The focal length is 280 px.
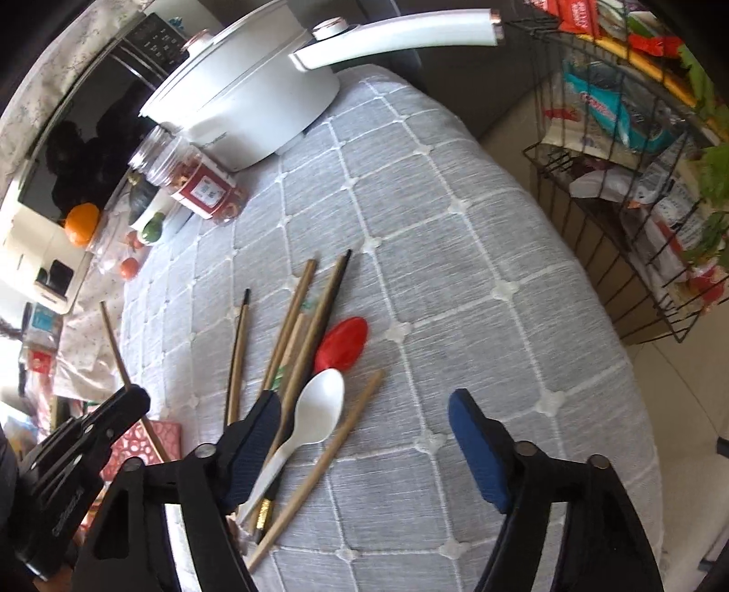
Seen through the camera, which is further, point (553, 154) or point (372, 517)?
point (553, 154)

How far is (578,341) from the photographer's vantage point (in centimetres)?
12.5

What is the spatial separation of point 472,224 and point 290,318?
15.0 centimetres

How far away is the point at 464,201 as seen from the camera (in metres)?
0.180

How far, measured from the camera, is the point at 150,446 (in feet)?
0.652

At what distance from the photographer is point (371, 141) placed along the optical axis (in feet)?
0.776

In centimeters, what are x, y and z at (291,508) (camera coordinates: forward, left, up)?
(16.5, 5.4, -13.6)

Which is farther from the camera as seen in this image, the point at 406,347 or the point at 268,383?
the point at 268,383

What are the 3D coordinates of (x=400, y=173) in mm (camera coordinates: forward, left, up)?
(210, -28, 123)

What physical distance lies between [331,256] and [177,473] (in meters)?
0.184

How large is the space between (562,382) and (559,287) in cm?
5.6

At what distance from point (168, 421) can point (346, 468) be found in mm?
236

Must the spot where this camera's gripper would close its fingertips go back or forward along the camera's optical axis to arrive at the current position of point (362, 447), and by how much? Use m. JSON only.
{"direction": "forward", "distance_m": 0.035}

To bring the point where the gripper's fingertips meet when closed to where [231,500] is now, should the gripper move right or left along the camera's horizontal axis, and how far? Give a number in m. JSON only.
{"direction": "left", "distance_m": 0.041}

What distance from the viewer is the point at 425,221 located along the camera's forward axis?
0.190 metres

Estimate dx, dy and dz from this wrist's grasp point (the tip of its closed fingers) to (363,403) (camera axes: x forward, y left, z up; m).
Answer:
(0.042, 0.003, -0.015)

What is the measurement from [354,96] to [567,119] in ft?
0.864

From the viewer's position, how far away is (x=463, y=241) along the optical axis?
174mm

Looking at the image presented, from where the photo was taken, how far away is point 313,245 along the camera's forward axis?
0.744ft

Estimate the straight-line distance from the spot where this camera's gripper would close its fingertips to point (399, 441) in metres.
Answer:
0.048

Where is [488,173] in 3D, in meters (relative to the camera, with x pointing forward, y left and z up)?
(0.179, -0.093, 0.113)

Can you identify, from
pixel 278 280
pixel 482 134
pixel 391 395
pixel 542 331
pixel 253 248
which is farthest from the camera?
pixel 482 134

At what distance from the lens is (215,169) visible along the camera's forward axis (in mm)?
243

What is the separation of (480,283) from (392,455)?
0.118m

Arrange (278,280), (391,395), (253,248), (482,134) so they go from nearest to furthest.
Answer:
(391,395) < (278,280) < (253,248) < (482,134)

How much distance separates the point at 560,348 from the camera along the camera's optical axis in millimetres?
129

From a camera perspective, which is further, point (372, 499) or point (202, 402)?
point (202, 402)
